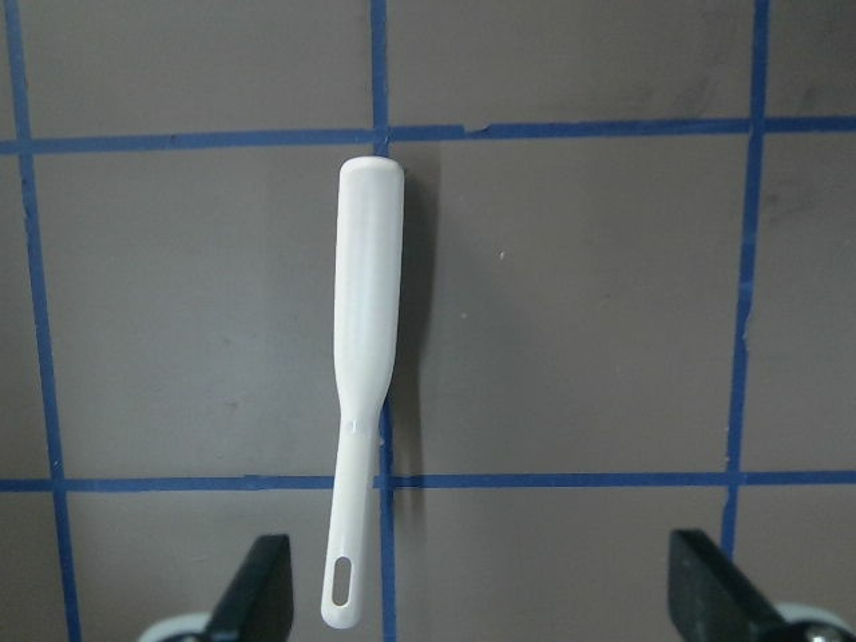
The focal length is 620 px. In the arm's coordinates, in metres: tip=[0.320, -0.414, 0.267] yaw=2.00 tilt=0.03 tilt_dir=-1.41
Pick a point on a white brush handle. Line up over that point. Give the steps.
White brush handle: at (372, 179)
Spot straight below the gripper: (462, 371)
Error right in the picture ~ -0.051 m
Error up in the picture ~ 0.124 m
Picture right, in the arm's axes = (cos(yaw), sin(yaw)) = (cos(2.00), sin(2.00)) = (-0.416, 0.909)
Picture up, in the arm's axes = (-sin(yaw), cos(yaw)) = (-0.909, -0.416)
Move = error right * picture right + error up * picture up = -0.051 * (-0.416, 0.909) + 0.124 * (-0.909, -0.416) = (-0.091, -0.098) m
Goal = tip + move = (0.320, -0.414) + (-0.091, -0.098) = (0.229, -0.512) m
Distance to move = sqrt((-0.091)**2 + (-0.098)**2) = 0.134 m
Lined up before the move (within 0.02 m)? 0.134 >= 0.02, so no
